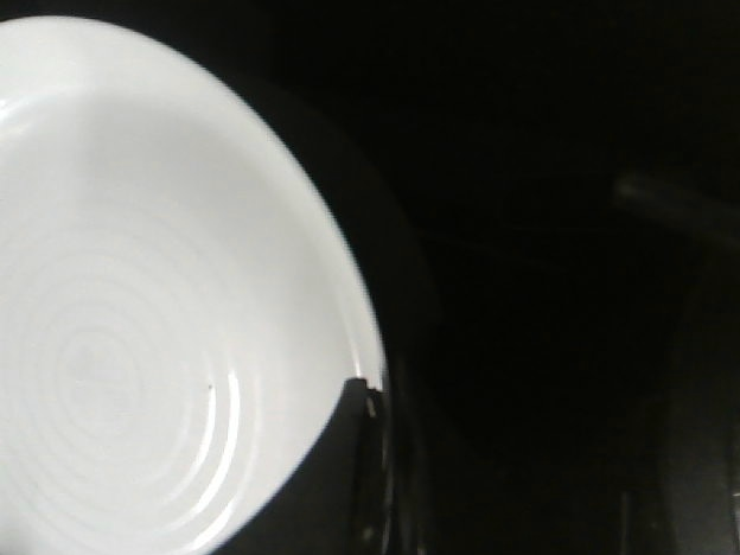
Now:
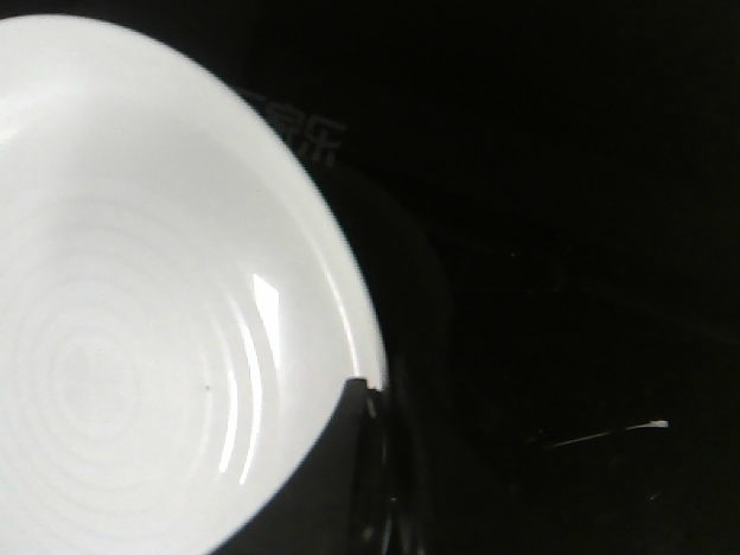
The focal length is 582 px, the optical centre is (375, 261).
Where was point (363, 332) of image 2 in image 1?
moved
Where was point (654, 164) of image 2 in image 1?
out of view
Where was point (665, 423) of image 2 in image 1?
out of view
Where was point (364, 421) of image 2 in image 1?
on the gripper
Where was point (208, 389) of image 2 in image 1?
moved
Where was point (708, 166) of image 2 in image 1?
out of view
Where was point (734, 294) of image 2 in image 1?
out of view
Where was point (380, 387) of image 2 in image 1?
on the gripper
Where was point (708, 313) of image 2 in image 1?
out of view
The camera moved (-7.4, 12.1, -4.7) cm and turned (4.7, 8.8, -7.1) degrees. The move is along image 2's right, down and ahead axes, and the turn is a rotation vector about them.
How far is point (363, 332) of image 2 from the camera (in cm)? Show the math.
Same point in image 1: it moved, so can't triangulate
Depth by eye ≈ 11.9 cm
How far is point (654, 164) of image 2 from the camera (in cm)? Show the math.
Same point in image 1: out of view, so can't triangulate
Depth by eye ≈ 17.4 cm
